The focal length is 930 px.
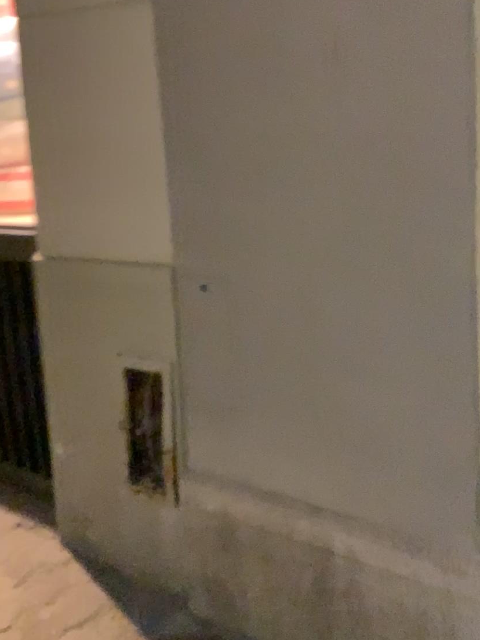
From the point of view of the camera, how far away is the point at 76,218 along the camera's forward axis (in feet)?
6.76

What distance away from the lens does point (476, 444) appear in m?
1.53

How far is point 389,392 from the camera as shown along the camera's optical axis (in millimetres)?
1624

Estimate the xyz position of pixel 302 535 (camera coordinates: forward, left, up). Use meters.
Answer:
(1.78, -0.12, -0.40)

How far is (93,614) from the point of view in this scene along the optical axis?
201 centimetres

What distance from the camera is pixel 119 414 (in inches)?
82.5

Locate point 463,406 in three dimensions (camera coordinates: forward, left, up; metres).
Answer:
(1.53, -0.36, -0.14)

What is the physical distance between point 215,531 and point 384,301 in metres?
0.66

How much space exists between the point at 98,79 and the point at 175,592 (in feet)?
3.66

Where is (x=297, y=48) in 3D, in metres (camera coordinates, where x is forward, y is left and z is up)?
(1.61, -0.10, 0.48)

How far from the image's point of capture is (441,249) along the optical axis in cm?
151

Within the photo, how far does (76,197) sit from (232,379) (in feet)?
1.82

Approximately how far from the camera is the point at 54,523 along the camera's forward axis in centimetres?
227

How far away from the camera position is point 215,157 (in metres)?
1.78

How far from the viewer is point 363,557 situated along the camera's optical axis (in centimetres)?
169
